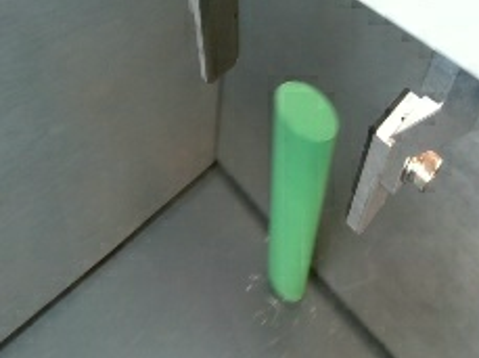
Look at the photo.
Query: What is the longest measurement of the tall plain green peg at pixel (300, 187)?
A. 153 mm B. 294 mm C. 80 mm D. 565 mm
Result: A.
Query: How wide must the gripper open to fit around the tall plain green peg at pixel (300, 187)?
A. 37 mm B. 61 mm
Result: A.
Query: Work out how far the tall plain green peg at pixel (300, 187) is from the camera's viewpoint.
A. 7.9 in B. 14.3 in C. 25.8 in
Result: A.
